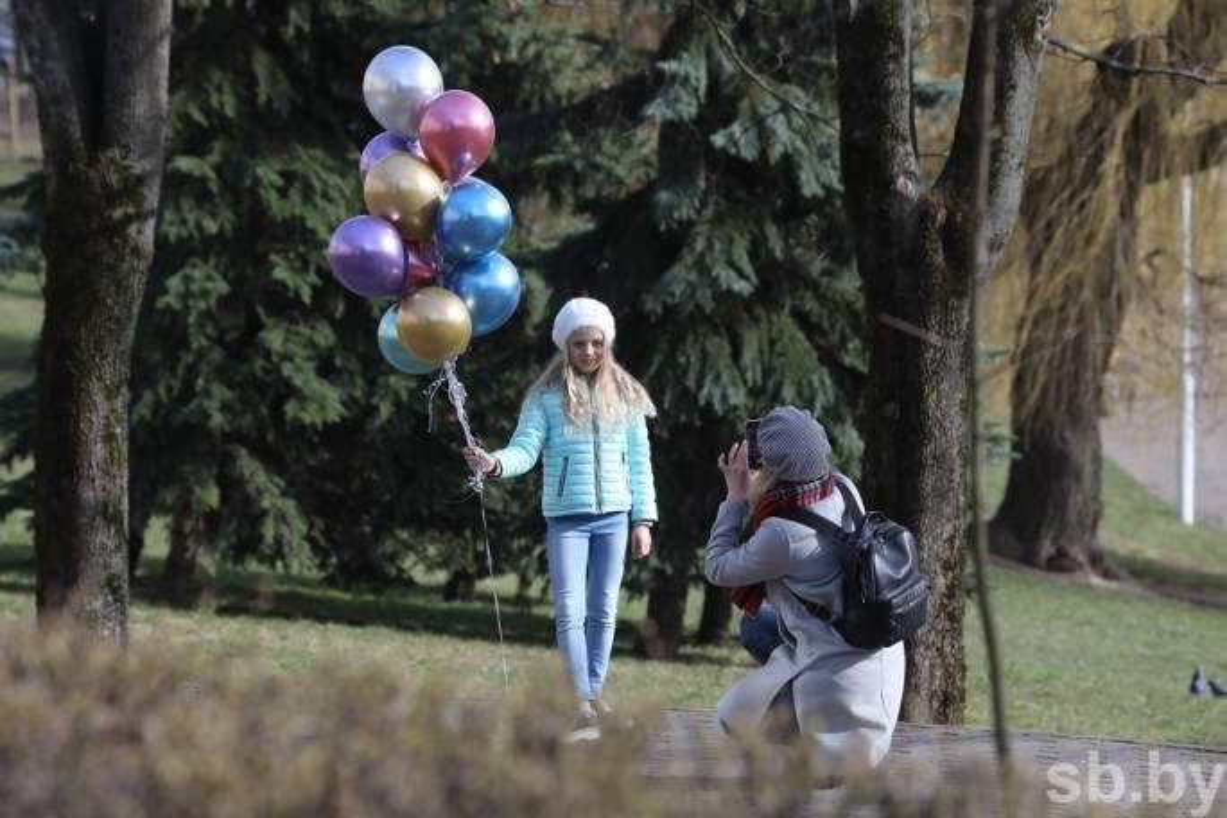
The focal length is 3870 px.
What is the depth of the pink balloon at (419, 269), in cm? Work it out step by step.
Edges: (408, 242), (405, 295)
Real size ≈ 23.5 cm
Size in the image = √((408 - 405)² + (295 - 242)²) = 53 px
Distance = focal length · real size / size in the image = 3870 · 23.5 / 53 = 1715.9 cm
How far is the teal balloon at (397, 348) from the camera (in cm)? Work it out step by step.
Edges: (385, 311), (431, 374)
Real size ≈ 34.5 cm
Size in the image = √((431 - 385)² + (374 - 311)²) = 78 px
Distance = focal length · real size / size in the image = 3870 · 34.5 / 78 = 1711.7 cm
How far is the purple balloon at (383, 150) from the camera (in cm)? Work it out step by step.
Edges: (358, 172), (407, 142)
Real size ≈ 26.0 cm
Size in the image = √((407 - 358)² + (172 - 142)²) = 57 px
Distance = focal length · real size / size in the image = 3870 · 26.0 / 57 = 1765.3 cm
